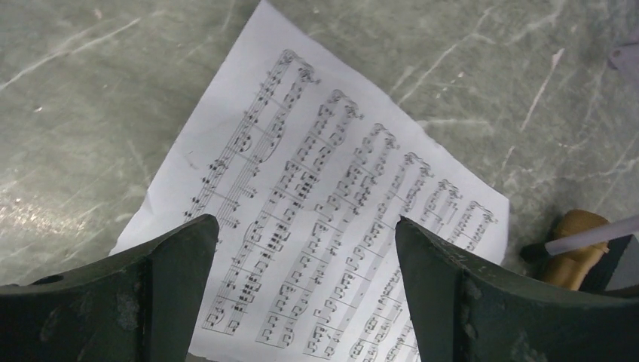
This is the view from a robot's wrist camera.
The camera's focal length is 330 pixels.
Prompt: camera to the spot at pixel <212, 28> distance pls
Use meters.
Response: 0.181

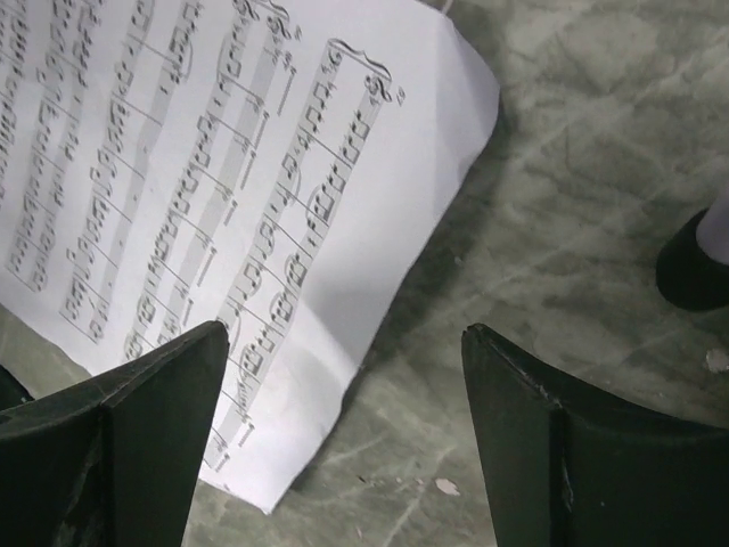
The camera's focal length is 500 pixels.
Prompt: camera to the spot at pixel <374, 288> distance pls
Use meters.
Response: 0.165

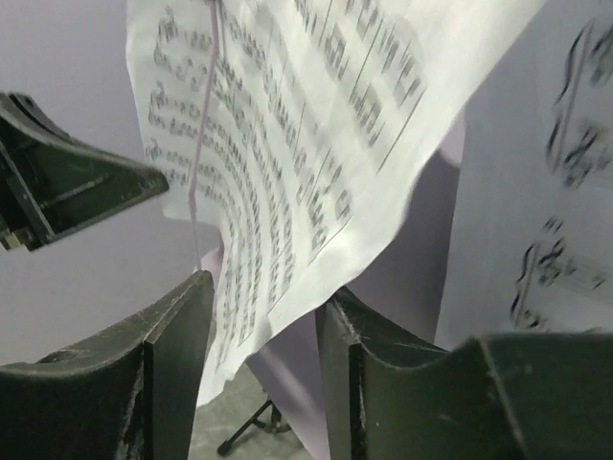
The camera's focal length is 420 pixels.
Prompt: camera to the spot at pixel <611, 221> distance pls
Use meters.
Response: 0.084

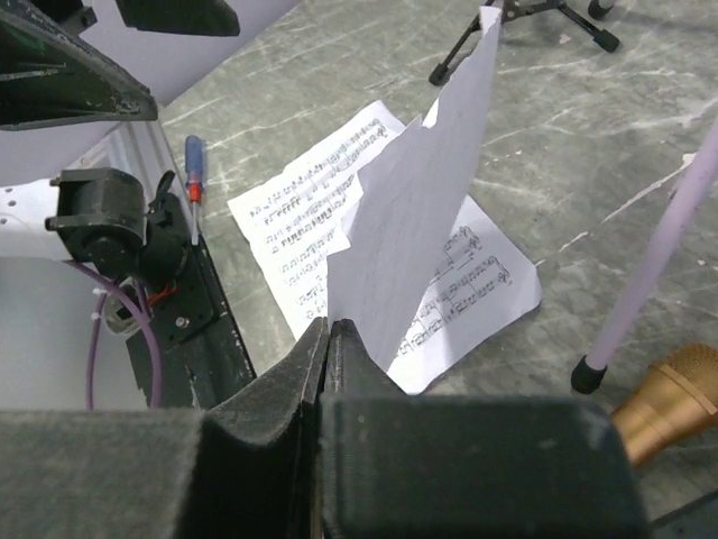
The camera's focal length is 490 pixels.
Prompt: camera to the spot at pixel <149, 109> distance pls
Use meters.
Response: 0.213

